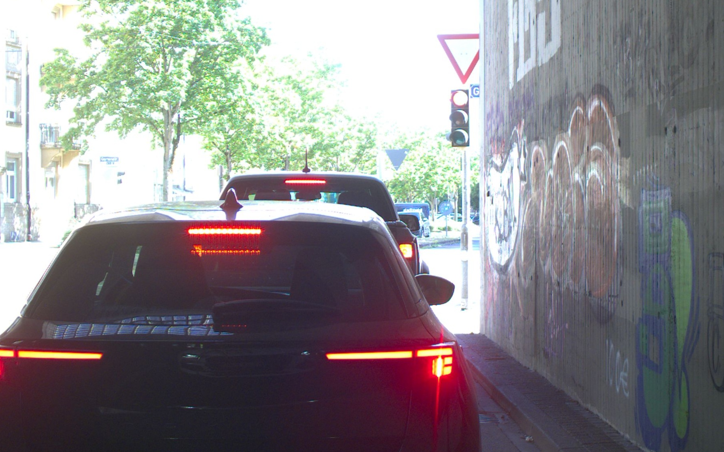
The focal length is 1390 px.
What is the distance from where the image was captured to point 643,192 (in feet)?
27.3

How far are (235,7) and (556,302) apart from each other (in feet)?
150

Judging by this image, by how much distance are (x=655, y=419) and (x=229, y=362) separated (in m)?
4.36

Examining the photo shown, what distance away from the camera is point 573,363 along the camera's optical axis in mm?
10741

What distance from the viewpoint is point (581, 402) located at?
10.4 meters

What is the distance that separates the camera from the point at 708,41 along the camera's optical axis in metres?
6.91

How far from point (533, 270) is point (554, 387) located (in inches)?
68.7

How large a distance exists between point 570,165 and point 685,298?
3.68 metres

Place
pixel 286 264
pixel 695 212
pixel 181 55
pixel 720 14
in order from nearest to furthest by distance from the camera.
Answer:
pixel 286 264 → pixel 720 14 → pixel 695 212 → pixel 181 55

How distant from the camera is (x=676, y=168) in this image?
752 cm

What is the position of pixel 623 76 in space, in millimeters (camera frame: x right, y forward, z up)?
(1664, 8843, 945)

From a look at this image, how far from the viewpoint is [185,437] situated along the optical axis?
14.1ft

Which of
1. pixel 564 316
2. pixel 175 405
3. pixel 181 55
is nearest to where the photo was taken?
pixel 175 405

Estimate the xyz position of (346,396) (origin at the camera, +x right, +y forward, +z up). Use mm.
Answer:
(-50, 4425, -540)

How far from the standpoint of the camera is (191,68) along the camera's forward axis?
5513 centimetres

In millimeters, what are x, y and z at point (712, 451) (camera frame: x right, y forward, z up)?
(1724, 6843, -1106)

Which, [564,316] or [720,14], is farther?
[564,316]

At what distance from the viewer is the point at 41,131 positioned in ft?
199

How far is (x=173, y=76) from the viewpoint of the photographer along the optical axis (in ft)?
183

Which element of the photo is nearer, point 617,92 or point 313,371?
point 313,371

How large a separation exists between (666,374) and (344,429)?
12.4 feet

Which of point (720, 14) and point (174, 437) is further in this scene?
point (720, 14)

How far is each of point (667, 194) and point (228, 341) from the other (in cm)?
398
